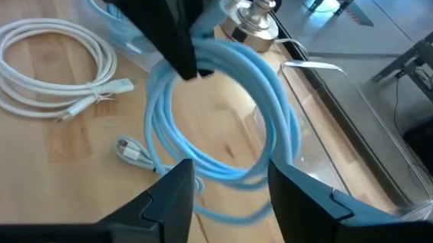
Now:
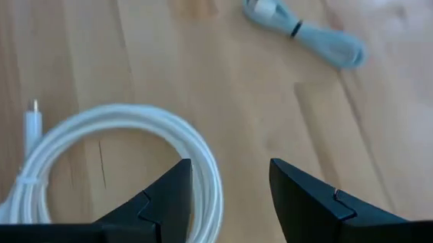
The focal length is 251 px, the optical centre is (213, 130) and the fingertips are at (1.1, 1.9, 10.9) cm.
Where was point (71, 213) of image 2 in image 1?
out of view
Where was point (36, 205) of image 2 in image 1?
out of view
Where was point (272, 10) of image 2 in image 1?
[138, 154]
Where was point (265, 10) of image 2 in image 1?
[132, 154]
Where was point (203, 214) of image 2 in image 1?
out of view
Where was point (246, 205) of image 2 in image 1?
out of view
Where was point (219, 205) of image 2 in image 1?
out of view
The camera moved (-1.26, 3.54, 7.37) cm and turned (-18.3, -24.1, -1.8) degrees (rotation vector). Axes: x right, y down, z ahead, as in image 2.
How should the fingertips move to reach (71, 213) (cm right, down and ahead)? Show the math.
Same point in image 1: out of view, so can't triangulate
Depth by eye ~ 18.2 cm
Right of the camera = (x - centre x) * depth / focal length = (71 - 213) * 18.2 / 251 = -10.3 cm
Down from the camera = (y - centre y) * depth / focal length = (213 - 130) * 18.2 / 251 = 6.0 cm
From the fingertips = (right, down, depth) - fingertips = (-10.3, 6.0, 18.2) - (1.1, 1.9, 10.9) = (-11.4, 4.1, 7.3) cm
Would closing now pinch that exact spot? no
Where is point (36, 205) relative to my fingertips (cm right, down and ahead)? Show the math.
Same point in image 1: out of view, so can't triangulate
Depth by eye ~ 17.0 cm
Right of the camera ~ -12.2 cm
Down from the camera ~ 5.2 cm
From the fingertips = (right, down, depth) - fingertips = (-12.2, 5.2, 17.0) - (1.1, 1.9, 10.9) = (-13.3, 3.3, 6.1) cm
Would closing now pinch that exact spot? no
